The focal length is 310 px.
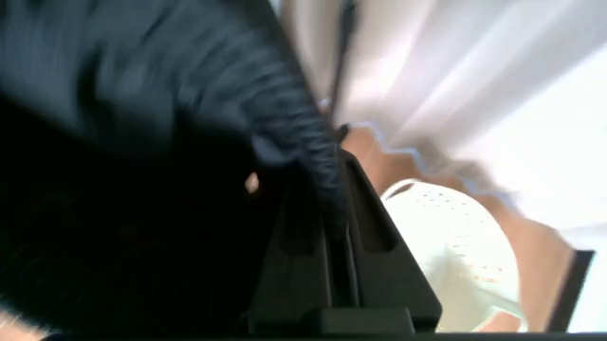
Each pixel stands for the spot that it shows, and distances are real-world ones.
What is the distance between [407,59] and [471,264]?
0.67 meters

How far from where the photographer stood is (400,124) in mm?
1012

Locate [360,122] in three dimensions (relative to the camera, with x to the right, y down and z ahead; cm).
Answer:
(22.5, -18.9, 121.8)

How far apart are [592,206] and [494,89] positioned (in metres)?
0.52

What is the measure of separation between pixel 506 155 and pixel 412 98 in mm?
327

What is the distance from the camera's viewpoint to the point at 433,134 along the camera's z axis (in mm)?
1032

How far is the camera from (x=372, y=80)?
3.039 ft

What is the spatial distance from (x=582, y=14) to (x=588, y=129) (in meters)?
0.29

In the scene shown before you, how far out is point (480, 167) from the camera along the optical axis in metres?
1.03

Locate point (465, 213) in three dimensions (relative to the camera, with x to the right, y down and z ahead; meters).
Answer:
(0.487, 0.130, 0.933)

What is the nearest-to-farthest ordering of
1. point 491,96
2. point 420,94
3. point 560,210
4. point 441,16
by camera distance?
point 441,16 < point 491,96 < point 420,94 < point 560,210

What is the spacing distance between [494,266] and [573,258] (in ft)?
1.62

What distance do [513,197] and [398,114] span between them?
0.53 metres

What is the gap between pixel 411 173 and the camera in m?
1.23

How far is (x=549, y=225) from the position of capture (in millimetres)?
1122

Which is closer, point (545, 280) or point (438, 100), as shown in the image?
point (438, 100)

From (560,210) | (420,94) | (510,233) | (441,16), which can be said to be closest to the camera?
(441,16)

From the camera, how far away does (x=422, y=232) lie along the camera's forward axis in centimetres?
113.7

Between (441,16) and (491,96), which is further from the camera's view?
(491,96)

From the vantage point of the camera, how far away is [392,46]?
78.2 centimetres

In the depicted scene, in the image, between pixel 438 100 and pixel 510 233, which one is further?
pixel 510 233

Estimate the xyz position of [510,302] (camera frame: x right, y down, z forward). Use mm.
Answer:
(528, 337, 784)

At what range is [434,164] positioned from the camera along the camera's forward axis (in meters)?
1.12
